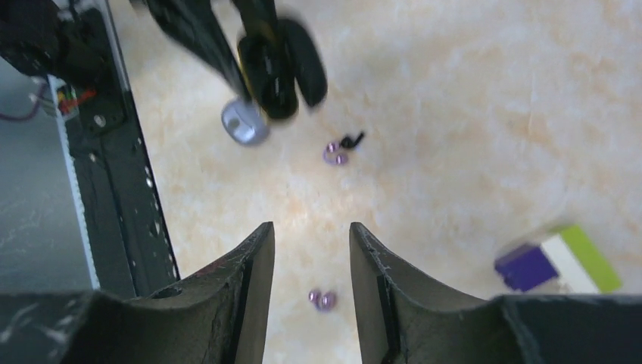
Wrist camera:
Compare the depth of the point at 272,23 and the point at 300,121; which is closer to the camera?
the point at 272,23
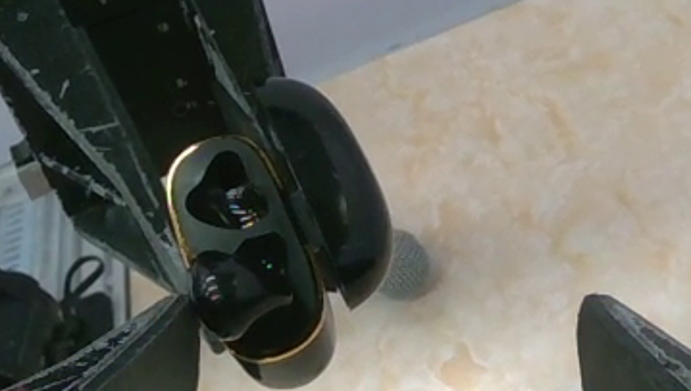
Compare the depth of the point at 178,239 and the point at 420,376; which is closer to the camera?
the point at 178,239
